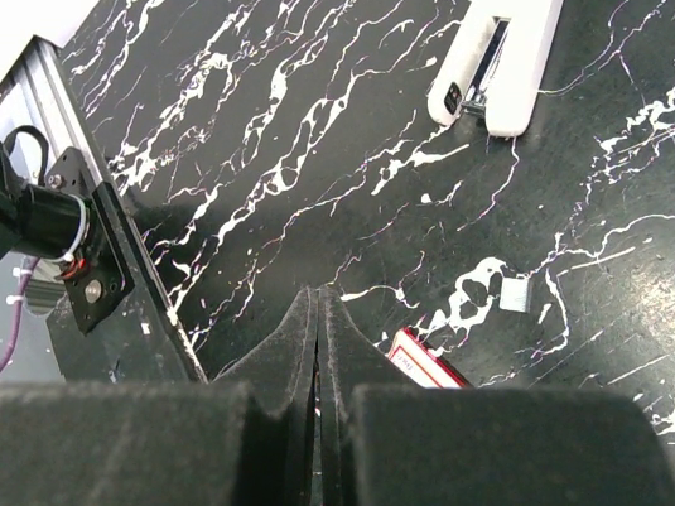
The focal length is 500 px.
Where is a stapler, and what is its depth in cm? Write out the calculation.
Position in the image: (490, 76)
Opposite edges: (462, 21), (550, 46)
Size in pixels = √((550 − 462)² + (46 − 21)²) = 91 px
Physical size ≈ 4.9 cm
Distance from the camera = focal length × physical size ÷ size in pixels = 500 × 4.9 ÷ 91 = 26.9 cm
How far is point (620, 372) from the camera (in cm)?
22.1
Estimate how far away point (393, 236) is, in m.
0.297
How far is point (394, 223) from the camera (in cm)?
29.9
